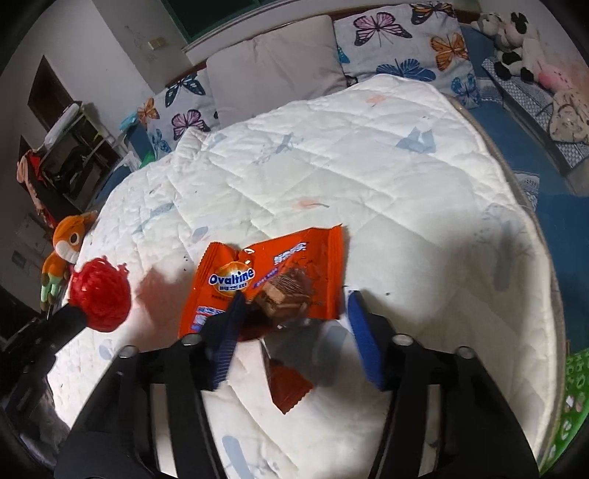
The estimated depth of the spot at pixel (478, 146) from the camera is 14.8 cm.
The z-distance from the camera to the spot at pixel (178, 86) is 77.9 cm.
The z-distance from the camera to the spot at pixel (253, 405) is 10.8 cm.
